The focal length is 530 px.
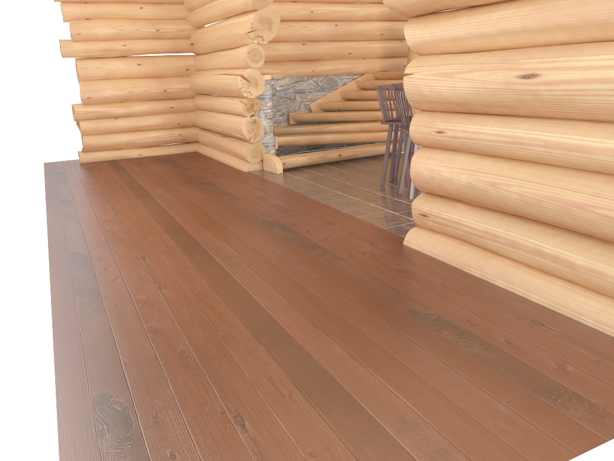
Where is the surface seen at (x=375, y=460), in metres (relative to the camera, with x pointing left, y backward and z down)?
(-0.28, -2.20, 0.95)

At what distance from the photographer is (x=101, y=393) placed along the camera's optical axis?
276 cm

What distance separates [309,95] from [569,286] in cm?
770

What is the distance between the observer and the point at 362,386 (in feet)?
8.90

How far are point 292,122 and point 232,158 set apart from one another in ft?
4.94

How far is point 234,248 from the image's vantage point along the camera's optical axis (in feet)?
16.2

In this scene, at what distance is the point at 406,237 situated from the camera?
4.82 metres

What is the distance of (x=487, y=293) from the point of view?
3.72m

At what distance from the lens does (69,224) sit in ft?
19.9

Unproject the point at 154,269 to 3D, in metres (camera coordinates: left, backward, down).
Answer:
(1.29, -4.50, 0.33)

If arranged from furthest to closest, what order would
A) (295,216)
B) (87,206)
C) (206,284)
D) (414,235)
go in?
(87,206) > (295,216) > (414,235) > (206,284)

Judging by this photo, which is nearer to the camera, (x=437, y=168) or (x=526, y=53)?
(x=526, y=53)

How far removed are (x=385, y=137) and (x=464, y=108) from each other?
5668 mm

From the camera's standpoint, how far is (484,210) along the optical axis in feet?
13.5

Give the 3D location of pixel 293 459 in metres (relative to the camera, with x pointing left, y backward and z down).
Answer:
(0.06, -2.22, 0.96)

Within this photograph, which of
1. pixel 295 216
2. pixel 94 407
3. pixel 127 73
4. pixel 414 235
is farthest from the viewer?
pixel 127 73

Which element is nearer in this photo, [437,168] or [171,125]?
[437,168]

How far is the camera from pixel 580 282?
334 centimetres

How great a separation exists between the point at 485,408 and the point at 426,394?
0.93 feet

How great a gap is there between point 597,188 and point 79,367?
3171mm

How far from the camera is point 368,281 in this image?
13.2 feet

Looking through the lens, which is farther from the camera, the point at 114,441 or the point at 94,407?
the point at 94,407

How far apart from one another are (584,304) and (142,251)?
3.68m
